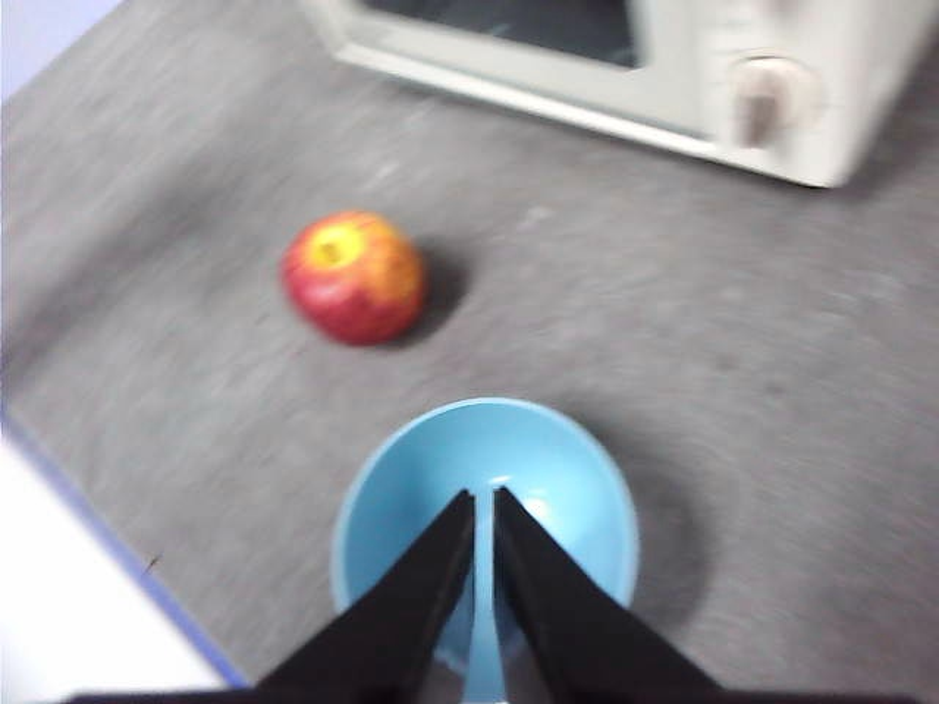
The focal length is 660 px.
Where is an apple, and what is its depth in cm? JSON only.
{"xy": [354, 277], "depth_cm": 33.8}
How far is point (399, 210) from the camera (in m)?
0.44
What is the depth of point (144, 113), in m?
0.58
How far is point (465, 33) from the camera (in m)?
0.40
